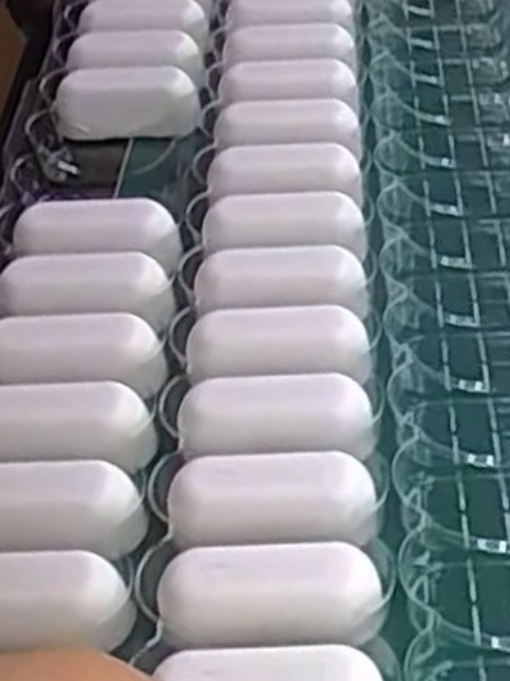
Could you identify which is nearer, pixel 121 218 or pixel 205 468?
pixel 205 468

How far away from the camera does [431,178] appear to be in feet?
1.446

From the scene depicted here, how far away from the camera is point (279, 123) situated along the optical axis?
0.442m

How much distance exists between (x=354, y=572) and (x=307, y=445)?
0.049 metres

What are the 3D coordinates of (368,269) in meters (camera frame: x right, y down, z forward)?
(0.043, -0.027, 0.388)

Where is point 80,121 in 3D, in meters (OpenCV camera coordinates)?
(-0.080, -0.100, 0.479)

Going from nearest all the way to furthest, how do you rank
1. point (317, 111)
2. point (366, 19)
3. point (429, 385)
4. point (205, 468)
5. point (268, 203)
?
1. point (205, 468)
2. point (429, 385)
3. point (268, 203)
4. point (317, 111)
5. point (366, 19)

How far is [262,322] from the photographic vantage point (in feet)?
1.210

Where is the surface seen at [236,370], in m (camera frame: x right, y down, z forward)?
(-0.006, 0.010, 0.358)

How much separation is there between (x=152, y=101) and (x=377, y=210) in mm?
132

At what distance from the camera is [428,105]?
47.3 centimetres

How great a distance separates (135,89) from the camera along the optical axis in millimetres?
478

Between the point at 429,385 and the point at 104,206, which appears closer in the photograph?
the point at 429,385

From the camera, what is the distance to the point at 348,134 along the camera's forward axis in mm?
437

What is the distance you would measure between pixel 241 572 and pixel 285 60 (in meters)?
0.255

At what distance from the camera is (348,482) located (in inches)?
12.67

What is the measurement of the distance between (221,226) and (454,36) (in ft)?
0.661

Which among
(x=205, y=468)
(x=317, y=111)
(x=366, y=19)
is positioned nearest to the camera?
(x=205, y=468)

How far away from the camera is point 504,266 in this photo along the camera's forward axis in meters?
0.410

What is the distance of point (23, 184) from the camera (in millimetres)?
441

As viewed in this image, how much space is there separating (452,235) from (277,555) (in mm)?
170

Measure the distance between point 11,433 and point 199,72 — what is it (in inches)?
8.28

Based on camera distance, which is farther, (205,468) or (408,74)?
(408,74)
